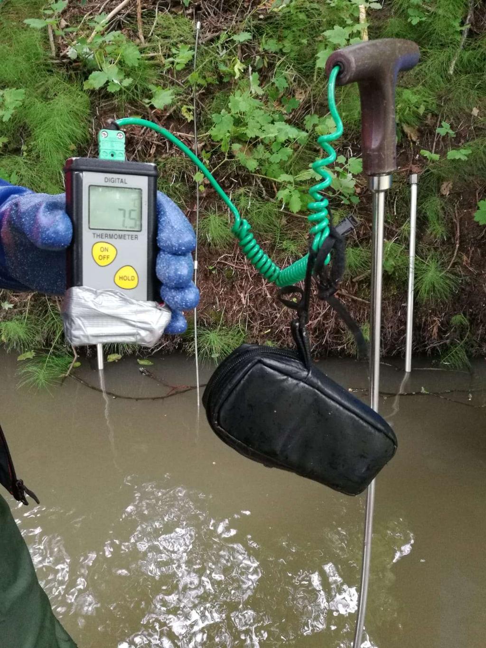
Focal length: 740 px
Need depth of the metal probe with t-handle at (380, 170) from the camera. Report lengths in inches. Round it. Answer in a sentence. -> From the lens, the metal probe with t-handle at (380, 170) is about 26 inches away.
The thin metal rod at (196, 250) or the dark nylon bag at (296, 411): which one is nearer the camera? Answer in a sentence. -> Out of the thin metal rod at (196, 250) and the dark nylon bag at (296, 411), closest to the camera is the dark nylon bag.
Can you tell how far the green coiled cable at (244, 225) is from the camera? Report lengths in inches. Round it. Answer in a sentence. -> Seen from the camera, the green coiled cable at (244, 225) lies at a depth of 30 inches.
